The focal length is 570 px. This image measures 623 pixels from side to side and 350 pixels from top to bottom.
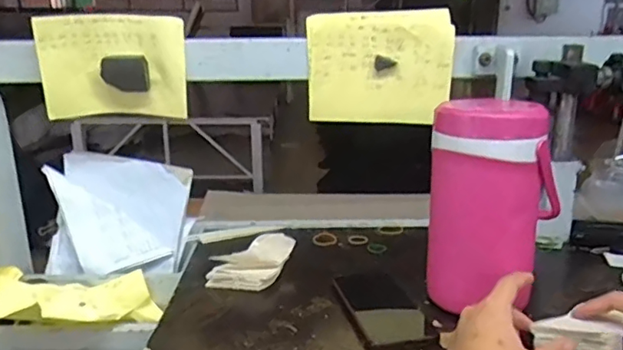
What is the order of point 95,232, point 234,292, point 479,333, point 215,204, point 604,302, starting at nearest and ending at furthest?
point 479,333 < point 604,302 < point 234,292 < point 95,232 < point 215,204

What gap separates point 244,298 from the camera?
702mm

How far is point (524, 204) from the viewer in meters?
0.629

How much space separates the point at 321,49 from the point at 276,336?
43.6 cm

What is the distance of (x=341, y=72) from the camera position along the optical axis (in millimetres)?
862

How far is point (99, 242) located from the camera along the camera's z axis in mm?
920

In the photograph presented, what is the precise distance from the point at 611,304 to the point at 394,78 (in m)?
0.449

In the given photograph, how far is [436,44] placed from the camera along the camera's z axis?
846 millimetres

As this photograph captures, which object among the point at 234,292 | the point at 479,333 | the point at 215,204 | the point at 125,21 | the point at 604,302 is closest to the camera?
the point at 479,333

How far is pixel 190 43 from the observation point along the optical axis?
865 millimetres

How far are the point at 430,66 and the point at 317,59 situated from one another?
0.174 meters

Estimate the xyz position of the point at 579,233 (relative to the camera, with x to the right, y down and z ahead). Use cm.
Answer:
(40.7, 8.9, 86.5)

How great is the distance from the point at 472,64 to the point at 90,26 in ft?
1.862

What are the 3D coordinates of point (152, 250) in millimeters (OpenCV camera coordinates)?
(-260, 123, 932)

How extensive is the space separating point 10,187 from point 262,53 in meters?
0.479

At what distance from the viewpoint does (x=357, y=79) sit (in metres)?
0.873

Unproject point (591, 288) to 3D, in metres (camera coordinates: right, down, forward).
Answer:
(0.357, 0.144, 0.727)

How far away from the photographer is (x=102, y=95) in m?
0.863

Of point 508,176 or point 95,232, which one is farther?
point 95,232

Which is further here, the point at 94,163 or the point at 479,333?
the point at 94,163

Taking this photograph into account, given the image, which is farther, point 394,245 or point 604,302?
point 394,245

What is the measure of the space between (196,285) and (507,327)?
1.278ft

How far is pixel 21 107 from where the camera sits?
36.44 inches
